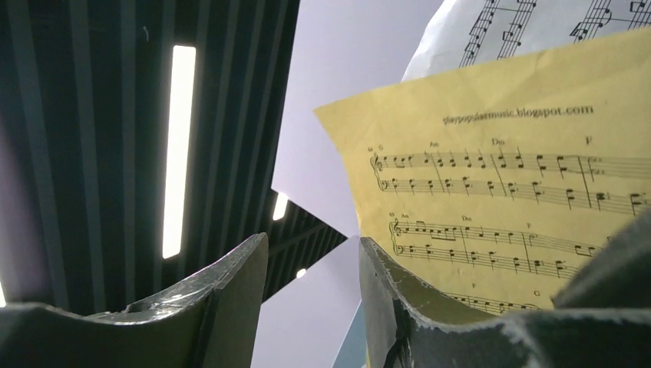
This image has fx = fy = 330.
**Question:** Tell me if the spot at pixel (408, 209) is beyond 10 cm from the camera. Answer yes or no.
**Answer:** Yes.

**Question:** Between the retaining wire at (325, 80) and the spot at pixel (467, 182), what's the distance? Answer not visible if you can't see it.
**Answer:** not visible

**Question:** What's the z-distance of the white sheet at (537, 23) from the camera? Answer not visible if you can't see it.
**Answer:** 18.6 cm.

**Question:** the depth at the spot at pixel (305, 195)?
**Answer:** 100.3 cm.

